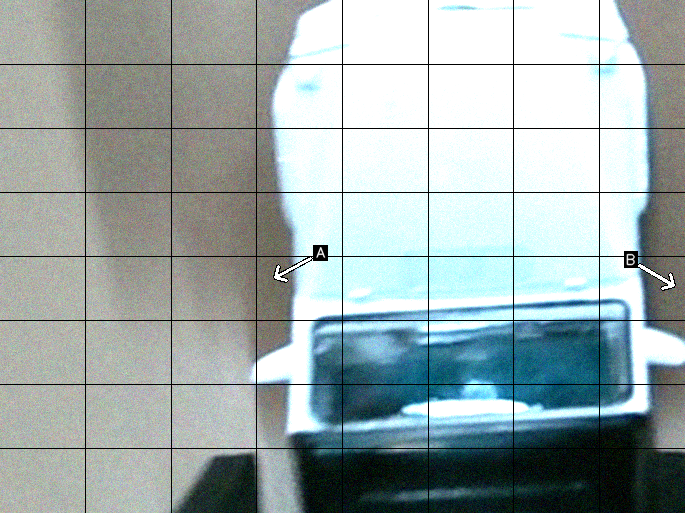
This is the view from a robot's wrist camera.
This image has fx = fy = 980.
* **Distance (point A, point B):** 66 mm
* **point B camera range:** 159 mm
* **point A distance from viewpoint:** 168 mm
